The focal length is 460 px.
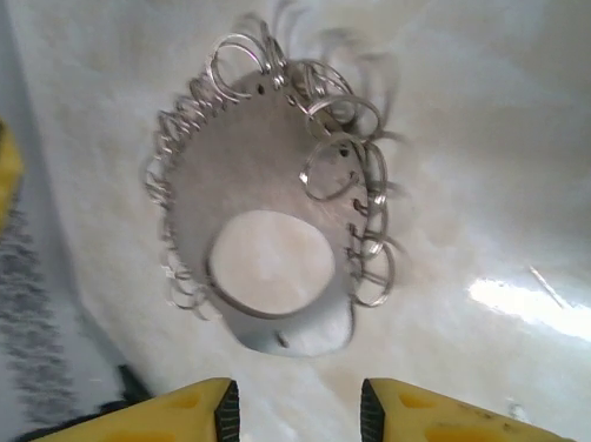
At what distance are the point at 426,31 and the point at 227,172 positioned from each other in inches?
4.88

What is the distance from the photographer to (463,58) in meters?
0.113

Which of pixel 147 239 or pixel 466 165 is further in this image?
pixel 147 239

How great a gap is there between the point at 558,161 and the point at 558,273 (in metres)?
0.027

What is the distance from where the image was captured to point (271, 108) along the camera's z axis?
18.1 cm

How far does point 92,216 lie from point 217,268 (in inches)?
10.48

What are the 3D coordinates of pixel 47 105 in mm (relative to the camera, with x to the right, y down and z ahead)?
(-268, -126, 500)

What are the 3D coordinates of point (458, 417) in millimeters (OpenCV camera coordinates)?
(26, 31, 72)

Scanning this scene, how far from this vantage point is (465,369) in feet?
0.452

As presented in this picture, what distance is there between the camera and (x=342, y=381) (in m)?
0.191

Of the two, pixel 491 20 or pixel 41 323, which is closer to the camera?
pixel 491 20

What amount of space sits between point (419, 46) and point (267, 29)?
0.069m

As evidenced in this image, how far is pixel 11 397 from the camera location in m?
0.660

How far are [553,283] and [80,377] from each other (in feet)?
2.480

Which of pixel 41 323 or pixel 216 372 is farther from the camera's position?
pixel 41 323

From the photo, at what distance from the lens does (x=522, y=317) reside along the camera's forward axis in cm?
11.9

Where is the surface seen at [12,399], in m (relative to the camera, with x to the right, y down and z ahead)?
(-0.409, 0.257, 0.661)

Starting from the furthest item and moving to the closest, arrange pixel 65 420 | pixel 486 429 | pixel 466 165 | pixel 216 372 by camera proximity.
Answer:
1. pixel 65 420
2. pixel 216 372
3. pixel 466 165
4. pixel 486 429

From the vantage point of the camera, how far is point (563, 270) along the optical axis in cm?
10.7

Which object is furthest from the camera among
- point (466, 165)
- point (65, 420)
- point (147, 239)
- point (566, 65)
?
point (65, 420)

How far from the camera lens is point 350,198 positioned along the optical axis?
0.157 m

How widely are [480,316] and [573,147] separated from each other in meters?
0.053

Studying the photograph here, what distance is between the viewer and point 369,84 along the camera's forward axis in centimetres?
13.9
